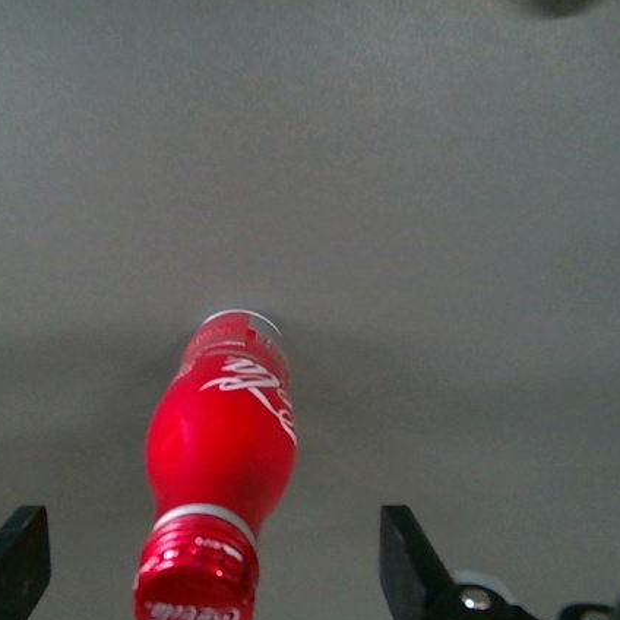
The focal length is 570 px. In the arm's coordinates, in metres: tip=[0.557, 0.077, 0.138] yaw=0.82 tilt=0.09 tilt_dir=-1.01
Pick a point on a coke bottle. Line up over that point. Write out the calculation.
Coke bottle: pixel (220, 439)
Going straight down, the gripper lands at: (208, 516)
Error right in the image ≈ 0.004 m
Error up in the image ≈ 0.023 m
Image right, in the arm's axes = (cos(yaw), sin(yaw)) = (cos(0.82), sin(0.82)) = (0.682, 0.731)
Image up, in the arm's axes = (-sin(yaw), cos(yaw)) = (-0.731, 0.682)
Move = error right × image right + error up × image up = 0.004 × (0.682, 0.731) + 0.023 × (-0.731, 0.682) = (-0.014, 0.019) m
Target = tip + move = (0.557, 0.077) + (-0.014, 0.019) = (0.543, 0.096) m
Length of the move = √((-0.014)² + 0.019²) = 0.024 m
Lined up already (within 0.02 m)? 0.024 ≥ 0.02, so no
